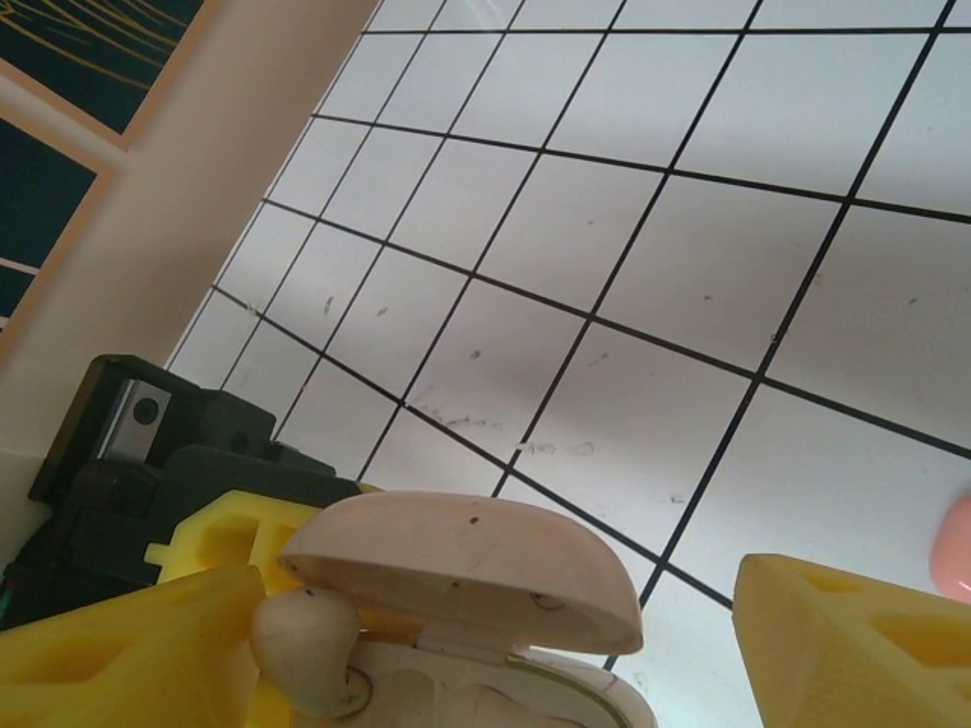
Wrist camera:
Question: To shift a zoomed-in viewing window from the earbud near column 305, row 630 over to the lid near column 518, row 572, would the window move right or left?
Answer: Right

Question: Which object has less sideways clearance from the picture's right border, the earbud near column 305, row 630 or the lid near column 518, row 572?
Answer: The lid

